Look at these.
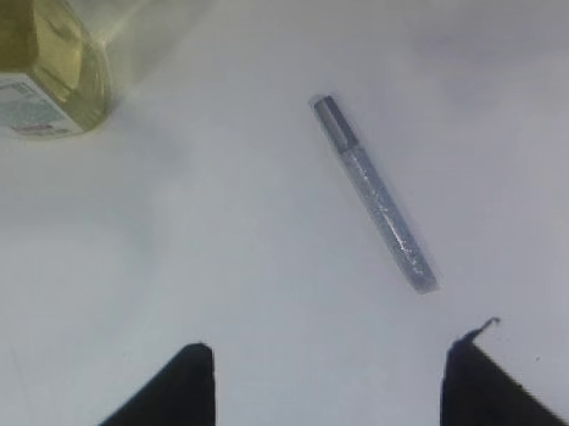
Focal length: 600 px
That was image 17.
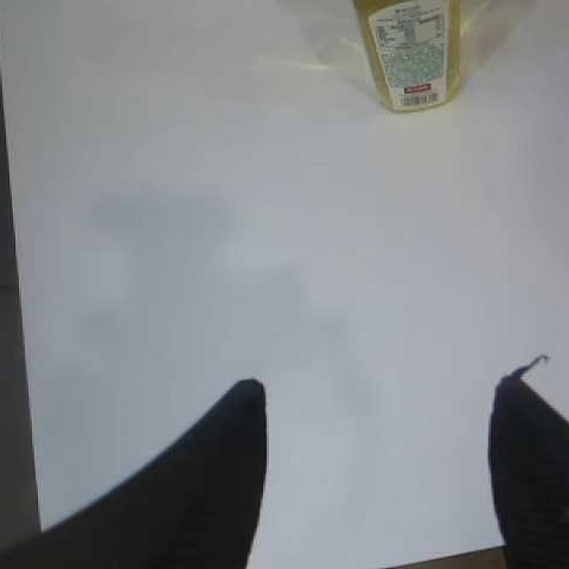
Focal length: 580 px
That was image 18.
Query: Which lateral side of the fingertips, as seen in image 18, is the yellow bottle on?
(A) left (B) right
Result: B
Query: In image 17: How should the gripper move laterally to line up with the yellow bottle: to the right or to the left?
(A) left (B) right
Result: A
